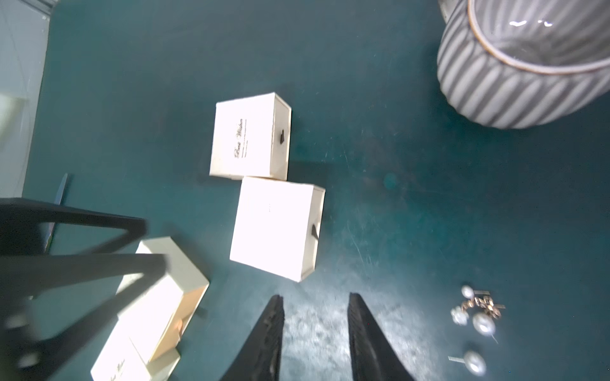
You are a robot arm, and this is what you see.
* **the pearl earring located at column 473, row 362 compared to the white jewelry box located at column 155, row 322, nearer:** the pearl earring
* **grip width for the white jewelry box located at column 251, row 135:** 85mm
